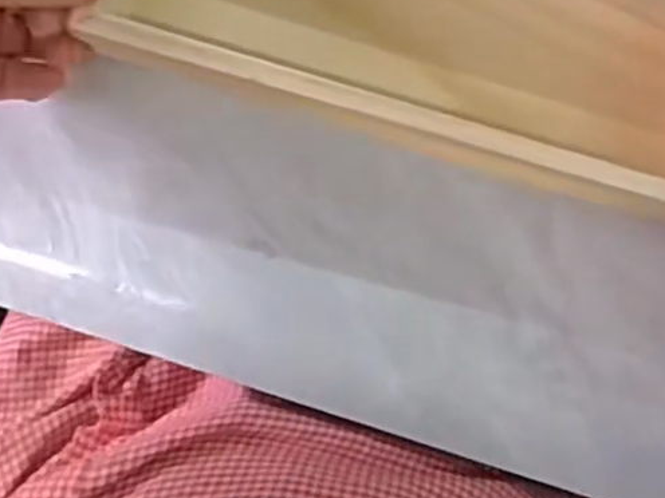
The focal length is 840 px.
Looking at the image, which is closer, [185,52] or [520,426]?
[185,52]

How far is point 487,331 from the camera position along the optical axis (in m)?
0.387

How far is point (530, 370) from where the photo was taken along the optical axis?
0.389 metres

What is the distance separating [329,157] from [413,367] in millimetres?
101

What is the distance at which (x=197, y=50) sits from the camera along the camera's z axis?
30.9 centimetres

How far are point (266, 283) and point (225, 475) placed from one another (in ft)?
0.262

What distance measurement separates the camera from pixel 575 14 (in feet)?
1.223

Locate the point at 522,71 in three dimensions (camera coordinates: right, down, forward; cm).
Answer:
(9.1, -8.5, 39.0)

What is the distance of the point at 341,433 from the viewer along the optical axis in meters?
0.388

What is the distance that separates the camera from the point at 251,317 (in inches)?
14.83

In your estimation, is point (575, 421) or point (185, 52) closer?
point (185, 52)

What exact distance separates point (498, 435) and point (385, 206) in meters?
0.113

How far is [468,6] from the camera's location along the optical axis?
0.376 m

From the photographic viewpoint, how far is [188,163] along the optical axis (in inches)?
14.60

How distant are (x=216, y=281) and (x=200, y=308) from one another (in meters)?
0.013

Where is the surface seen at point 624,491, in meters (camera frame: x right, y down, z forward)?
(0.131, 0.107, 0.391)

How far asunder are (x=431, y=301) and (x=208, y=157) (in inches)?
4.66

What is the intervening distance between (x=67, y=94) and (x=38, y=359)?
0.137 meters

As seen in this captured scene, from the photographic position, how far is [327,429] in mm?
387

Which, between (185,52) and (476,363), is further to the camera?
(476,363)

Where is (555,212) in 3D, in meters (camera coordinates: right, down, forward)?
(0.103, -0.017, 0.383)
